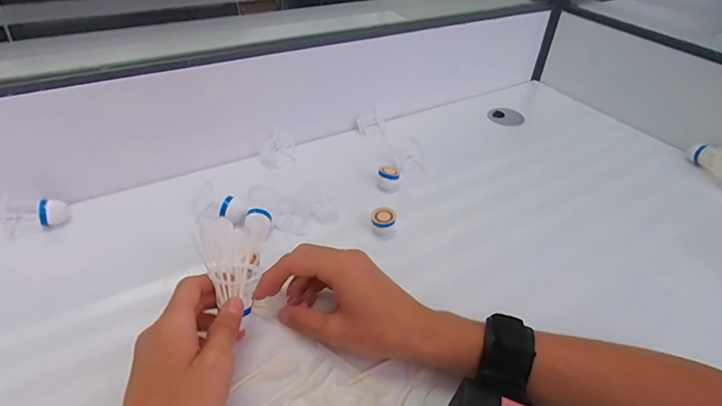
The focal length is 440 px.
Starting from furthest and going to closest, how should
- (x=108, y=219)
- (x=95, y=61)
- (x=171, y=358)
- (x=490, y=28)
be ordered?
(x=490, y=28) → (x=95, y=61) → (x=108, y=219) → (x=171, y=358)

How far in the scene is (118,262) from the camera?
483 mm

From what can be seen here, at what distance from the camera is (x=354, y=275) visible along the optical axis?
346 millimetres

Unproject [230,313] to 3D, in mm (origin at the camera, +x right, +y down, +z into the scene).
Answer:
(-98, 83, 335)

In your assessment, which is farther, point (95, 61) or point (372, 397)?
point (95, 61)

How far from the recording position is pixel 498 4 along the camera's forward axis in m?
0.94

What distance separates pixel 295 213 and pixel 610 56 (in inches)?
23.55

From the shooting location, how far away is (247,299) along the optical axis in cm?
37.5

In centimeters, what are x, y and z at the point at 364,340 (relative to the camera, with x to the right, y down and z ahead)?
(0.3, 10.5, 33.9)

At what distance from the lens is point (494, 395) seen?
0.985 feet

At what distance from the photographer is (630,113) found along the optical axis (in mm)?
738

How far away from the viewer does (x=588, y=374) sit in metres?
0.31

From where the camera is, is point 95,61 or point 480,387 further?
point 95,61

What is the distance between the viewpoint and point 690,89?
642mm

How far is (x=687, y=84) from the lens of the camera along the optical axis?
640 mm

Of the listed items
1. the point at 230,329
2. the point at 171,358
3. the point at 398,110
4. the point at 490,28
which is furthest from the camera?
the point at 398,110

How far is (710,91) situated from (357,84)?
0.78 metres

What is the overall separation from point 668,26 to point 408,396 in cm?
72.7

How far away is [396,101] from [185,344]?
1003 mm

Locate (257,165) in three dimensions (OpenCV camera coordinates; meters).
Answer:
(-0.136, -0.049, 0.586)

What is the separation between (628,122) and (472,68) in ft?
1.24

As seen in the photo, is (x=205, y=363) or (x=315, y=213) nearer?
(x=205, y=363)

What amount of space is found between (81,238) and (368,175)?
33.0 centimetres
